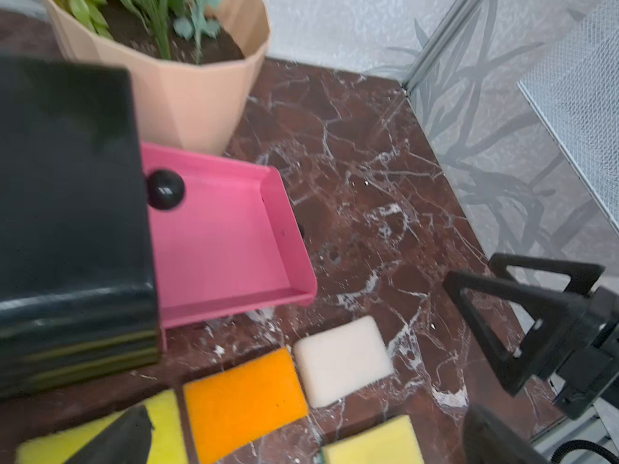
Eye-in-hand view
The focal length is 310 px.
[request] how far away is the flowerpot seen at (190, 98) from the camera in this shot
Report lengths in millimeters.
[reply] Roughly 279mm from the viewpoint.
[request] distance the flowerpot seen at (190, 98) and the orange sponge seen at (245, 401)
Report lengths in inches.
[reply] Straight line: 10.9in.
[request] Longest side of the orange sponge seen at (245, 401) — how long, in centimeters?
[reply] 11.4cm.
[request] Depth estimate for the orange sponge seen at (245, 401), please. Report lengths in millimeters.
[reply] 316mm.
